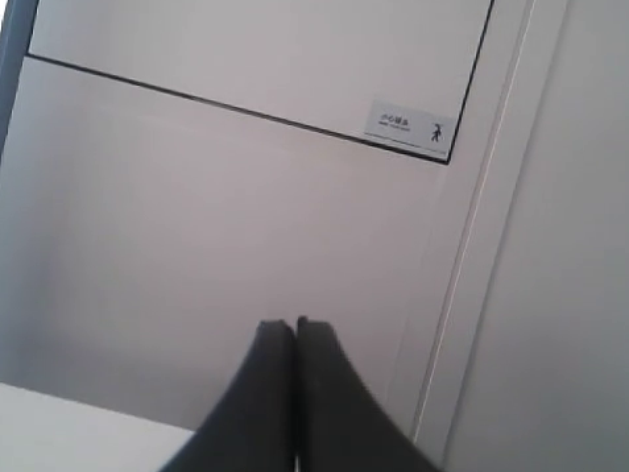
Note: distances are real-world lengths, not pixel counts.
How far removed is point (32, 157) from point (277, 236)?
0.44 m

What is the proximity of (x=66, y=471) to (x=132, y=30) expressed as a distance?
0.72 m

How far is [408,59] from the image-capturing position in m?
1.08

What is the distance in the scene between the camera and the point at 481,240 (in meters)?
1.07

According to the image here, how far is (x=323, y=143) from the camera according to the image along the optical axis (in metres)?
1.08

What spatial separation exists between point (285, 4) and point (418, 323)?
574 mm

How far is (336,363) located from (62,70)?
1.10 metres

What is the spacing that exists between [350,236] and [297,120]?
214mm

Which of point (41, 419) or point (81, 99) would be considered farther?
point (81, 99)

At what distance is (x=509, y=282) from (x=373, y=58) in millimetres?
429

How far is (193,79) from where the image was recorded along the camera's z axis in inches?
42.12

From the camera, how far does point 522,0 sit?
1046 millimetres

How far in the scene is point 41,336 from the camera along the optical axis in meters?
1.11

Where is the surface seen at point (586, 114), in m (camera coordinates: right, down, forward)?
(0.432, -0.196, 1.053)

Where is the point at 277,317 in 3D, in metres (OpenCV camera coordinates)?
(-0.063, 0.136, 1.103)

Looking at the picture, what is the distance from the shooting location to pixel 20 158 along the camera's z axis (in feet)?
3.56

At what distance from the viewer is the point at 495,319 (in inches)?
42.51

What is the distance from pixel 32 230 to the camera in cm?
109.7

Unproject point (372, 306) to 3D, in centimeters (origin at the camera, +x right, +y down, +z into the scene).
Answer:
(9.7, 11.7, 110.0)

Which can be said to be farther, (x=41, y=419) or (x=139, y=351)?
(x=139, y=351)
